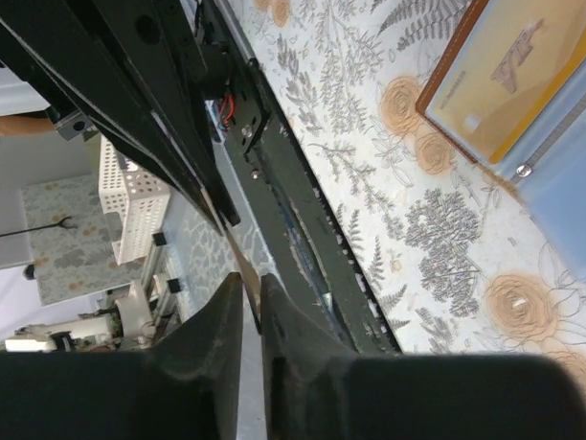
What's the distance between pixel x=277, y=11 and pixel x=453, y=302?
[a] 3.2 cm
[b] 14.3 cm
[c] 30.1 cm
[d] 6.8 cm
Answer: [c]
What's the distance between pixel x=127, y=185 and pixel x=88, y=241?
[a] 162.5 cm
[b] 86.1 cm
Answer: [a]
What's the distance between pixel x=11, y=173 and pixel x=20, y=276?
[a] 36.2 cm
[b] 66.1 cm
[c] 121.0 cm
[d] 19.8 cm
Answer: [b]
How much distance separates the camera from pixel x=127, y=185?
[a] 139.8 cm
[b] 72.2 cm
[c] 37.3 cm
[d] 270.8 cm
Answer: [b]
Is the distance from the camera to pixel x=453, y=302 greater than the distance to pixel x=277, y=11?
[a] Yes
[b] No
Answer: [b]
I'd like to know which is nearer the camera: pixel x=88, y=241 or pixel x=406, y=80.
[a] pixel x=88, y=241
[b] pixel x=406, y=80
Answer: [b]
